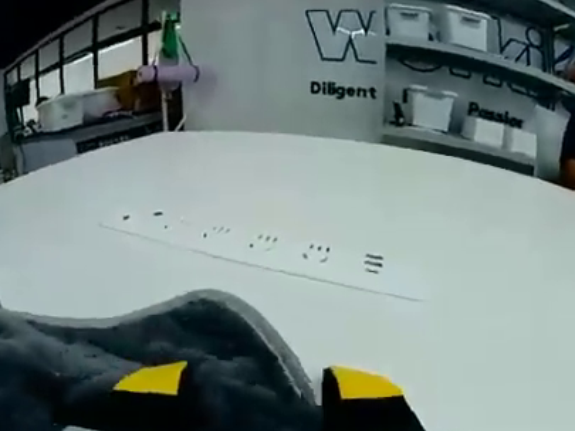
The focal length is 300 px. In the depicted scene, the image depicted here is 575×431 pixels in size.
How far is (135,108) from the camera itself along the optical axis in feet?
7.341

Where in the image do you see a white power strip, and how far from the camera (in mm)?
(263, 245), 233 mm

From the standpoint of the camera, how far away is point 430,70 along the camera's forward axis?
1947mm

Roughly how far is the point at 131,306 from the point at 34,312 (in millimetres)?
71

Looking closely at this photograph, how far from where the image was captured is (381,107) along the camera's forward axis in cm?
219.3

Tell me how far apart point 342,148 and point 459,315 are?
0.538 meters

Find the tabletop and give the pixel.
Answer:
(510, 287)

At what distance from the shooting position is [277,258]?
216 mm

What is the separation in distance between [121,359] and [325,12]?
2.591m

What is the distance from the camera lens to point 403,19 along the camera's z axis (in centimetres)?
144.5

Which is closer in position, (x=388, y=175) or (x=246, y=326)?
(x=246, y=326)

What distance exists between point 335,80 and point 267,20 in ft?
2.519

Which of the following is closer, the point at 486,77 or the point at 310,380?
the point at 310,380

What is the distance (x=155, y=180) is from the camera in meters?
0.394

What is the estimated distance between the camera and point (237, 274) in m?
0.195

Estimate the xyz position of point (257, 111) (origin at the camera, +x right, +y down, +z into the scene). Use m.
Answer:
(-0.242, -0.895, 2.454)

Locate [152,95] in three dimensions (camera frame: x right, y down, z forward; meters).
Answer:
(-1.136, -1.053, 2.254)

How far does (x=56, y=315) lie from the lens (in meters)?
0.136

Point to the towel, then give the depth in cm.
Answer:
[57,359], 9.1 cm
